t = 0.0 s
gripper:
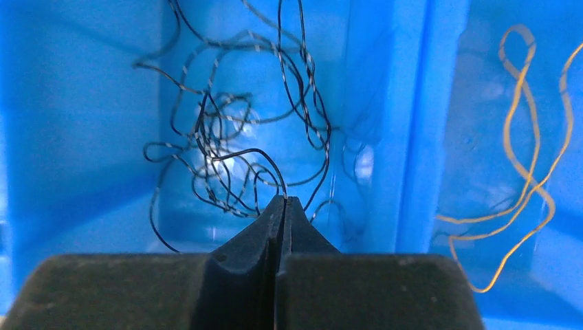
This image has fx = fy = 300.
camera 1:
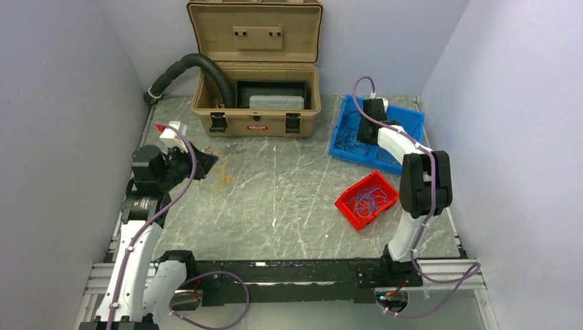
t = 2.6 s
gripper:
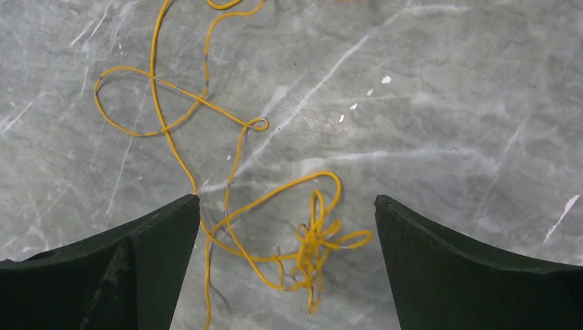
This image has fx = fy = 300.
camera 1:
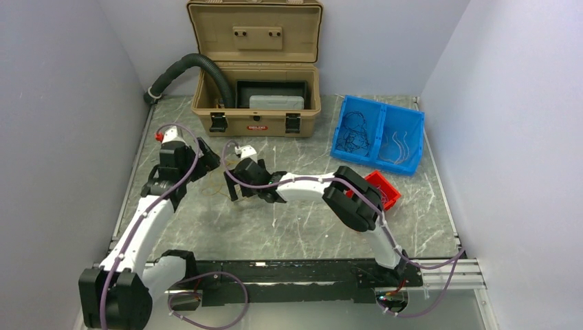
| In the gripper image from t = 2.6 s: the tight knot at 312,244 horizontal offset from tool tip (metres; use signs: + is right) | 0.015 |
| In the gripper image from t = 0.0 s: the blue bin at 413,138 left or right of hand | right |
